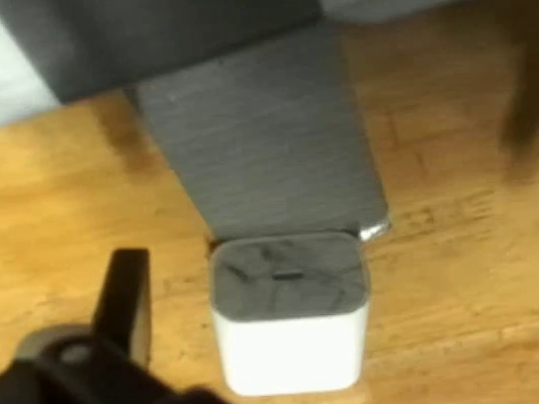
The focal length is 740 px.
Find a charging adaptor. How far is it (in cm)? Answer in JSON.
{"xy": [290, 322], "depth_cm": 19.0}
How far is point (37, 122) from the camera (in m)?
0.17
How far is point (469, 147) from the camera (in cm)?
18.2
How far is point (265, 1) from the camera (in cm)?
11.6
